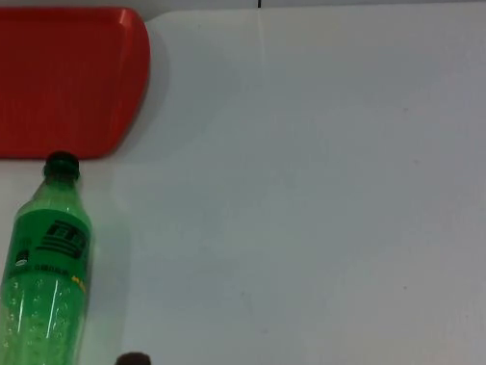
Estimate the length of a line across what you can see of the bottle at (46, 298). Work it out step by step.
True span ≈ 6.1 cm
Edge pixels: (1, 288), (86, 307)
Span in the image = √((86 - 1)² + (307 - 288)²) = 87 px
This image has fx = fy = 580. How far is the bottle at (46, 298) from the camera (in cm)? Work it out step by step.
Distance = focal length · true span / span in the image = 580 · 6.1 / 87 = 40.7 cm
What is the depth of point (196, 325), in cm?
45.1
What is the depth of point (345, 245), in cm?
49.6
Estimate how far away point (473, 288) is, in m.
0.46
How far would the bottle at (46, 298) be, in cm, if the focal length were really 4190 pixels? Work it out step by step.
Distance = focal length · true span / span in the image = 4190 · 6.1 / 87 = 293.8 cm
